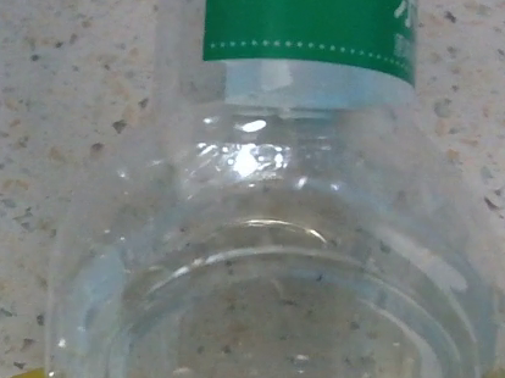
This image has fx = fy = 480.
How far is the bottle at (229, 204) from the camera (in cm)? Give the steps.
Real size ≈ 8.9 cm
Opposite edges: (72, 204), (471, 204)
Size in pixels = 471 - 72 = 399 px
Depth = focal length × real size / size in pixels = 480 × 8.9 / 399 = 10.7 cm
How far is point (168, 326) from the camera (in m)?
0.101
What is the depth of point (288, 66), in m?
0.067
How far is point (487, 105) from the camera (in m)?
0.107
